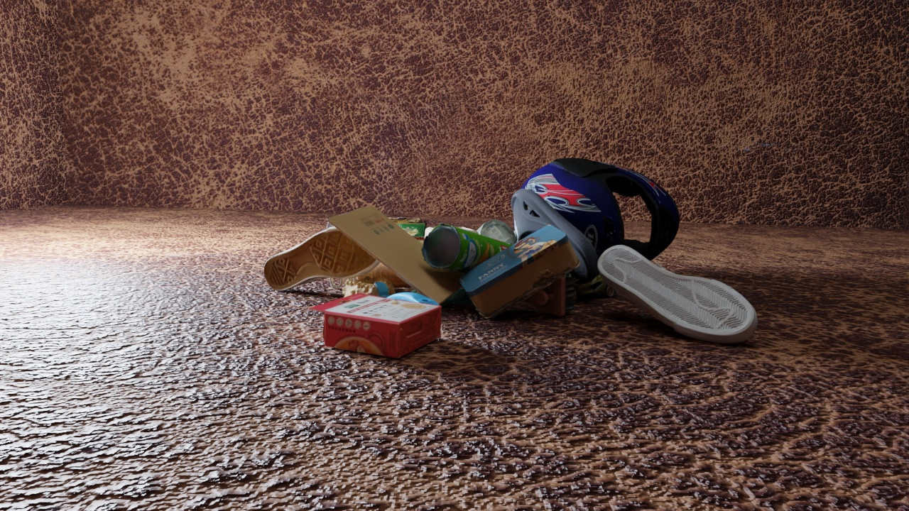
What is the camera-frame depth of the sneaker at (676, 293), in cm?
92.5
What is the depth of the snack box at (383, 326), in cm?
80.1
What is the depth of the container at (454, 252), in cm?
115.2
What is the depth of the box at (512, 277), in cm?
96.7
